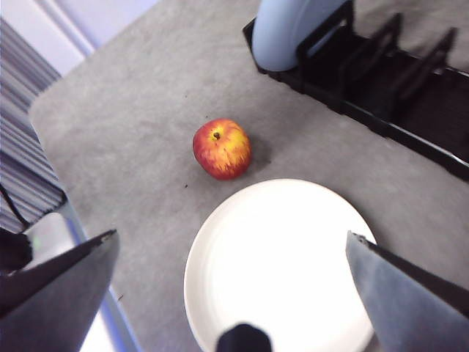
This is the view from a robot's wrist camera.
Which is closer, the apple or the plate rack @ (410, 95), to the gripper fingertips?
the apple
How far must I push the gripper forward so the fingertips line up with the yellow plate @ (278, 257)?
189 mm
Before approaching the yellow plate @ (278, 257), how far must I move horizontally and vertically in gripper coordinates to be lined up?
right 43 mm and down 142 mm
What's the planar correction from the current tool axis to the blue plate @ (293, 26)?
right 60 mm and up 93 mm
